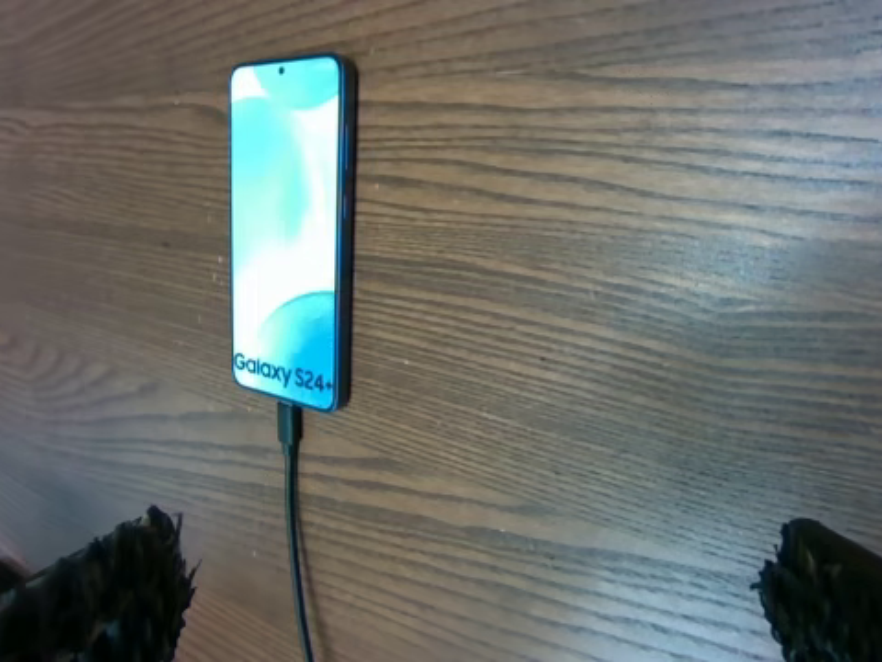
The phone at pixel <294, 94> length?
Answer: 15.5 cm end to end.
